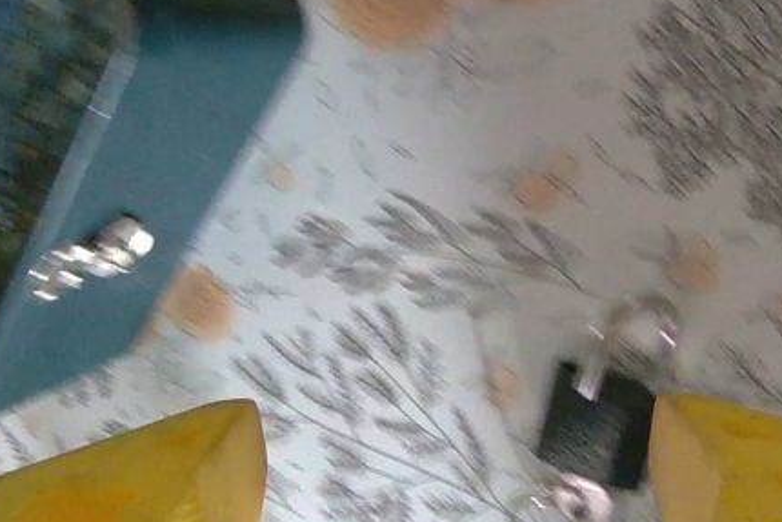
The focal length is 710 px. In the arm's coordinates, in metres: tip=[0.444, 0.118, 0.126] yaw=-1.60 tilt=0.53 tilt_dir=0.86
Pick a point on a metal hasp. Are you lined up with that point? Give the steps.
Metal hasp: pixel (122, 242)
Where the gripper would land: (622, 245)
Gap right in the image ≈ -0.142 m
Gap up in the image ≈ -0.001 m
Image right, in the arm's axes = (cos(yaw), sin(yaw)) = (cos(-1.60), sin(-1.60)) = (-0.029, -1.000)
Image up, in the arm's axes = (-sin(yaw), cos(yaw)) = (1.000, -0.029)
Move = gap right · image right + gap up · image up = -0.142 · (-0.029, -1.000) + (-0.001) · (1.000, -0.029) = (0.003, 0.142) m
Goal = tip + move = (0.444, 0.118) + (0.003, 0.142) = (0.447, 0.260) m
Distance to move = √(0.003² + 0.142²) = 0.142 m
Lined up (within 0.02 m)? 0.142 ≥ 0.02, so no
